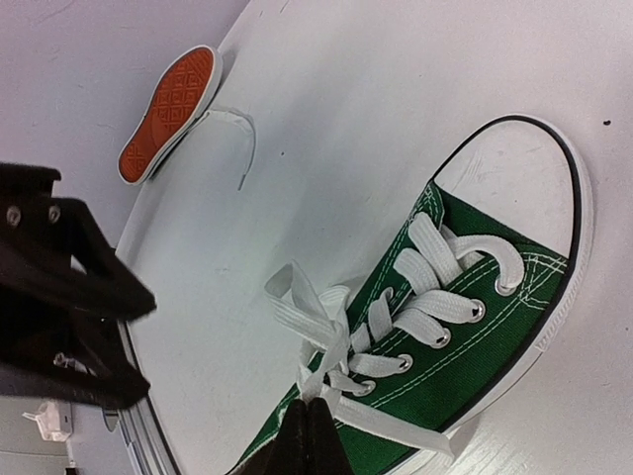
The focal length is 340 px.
Camera-to-orange shoe near (173, 104) range?
=> 17.5 inches
30 inches — is point (234, 221) closer than that to the camera? (yes/no)
=> Yes
Give the range difference of point (363, 95) relative to point (523, 43).
=> 3.3 inches
Taking depth into account, what's the distance between the orange shoe near (173, 104) and point (566, 435)?
=> 21.3 inches
Now determine: point (566, 435) or point (55, 25), which is farther from the camera?
=> Point (55, 25)
Guess how far point (416, 431) is from the lens.
=> 4.9 inches
For this image, determine the depth of point (536, 120).
=> 4.7 inches
So how far is point (363, 95) from point (523, 43)?
=> 5.1 inches
